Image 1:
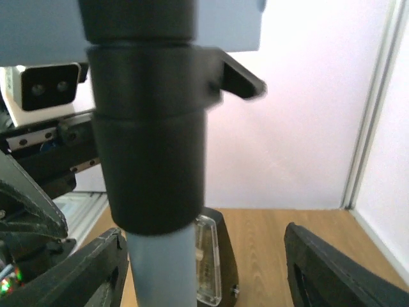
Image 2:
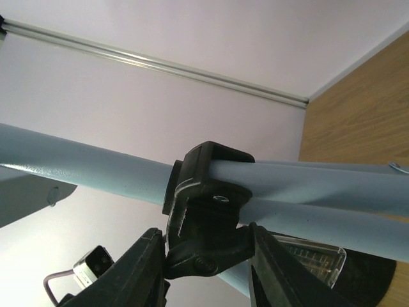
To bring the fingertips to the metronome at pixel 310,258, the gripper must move 15 cm to the right, 22 cm down and 18 cm forward.
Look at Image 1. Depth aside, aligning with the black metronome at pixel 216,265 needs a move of 2 cm to the right and 25 cm down.
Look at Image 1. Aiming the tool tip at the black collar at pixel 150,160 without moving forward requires 2 cm to the left and 4 cm up.
